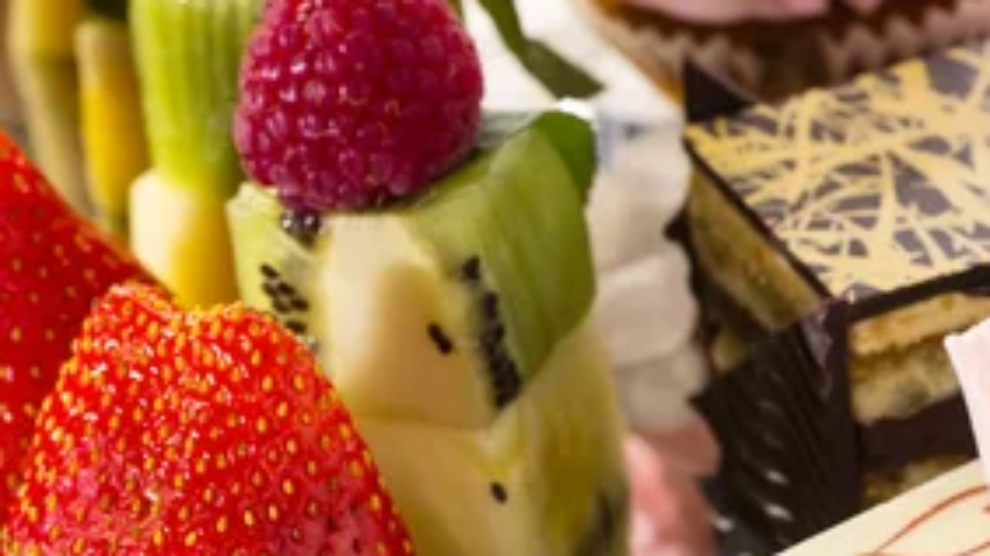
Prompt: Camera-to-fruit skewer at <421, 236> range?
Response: approximately 48.1 cm

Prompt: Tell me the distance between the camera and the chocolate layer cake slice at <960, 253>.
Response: approximately 48.9 cm

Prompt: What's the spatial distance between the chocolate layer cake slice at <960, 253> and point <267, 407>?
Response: approximately 7.4 cm

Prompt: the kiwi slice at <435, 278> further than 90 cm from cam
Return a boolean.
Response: false

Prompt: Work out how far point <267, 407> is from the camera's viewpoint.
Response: approximately 45.2 cm

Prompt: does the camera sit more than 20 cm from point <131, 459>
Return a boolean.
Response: true

